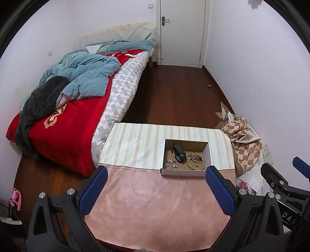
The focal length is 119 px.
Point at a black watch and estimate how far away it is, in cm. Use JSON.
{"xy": [178, 153], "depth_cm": 43.2}
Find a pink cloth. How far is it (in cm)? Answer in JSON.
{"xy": [155, 209], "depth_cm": 34.2}
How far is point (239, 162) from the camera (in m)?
0.66
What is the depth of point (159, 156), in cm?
46.9
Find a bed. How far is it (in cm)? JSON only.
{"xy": [77, 108], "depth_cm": 58.9}
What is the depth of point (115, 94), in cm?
69.7
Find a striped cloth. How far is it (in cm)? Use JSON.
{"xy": [135, 143], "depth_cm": 50.8}
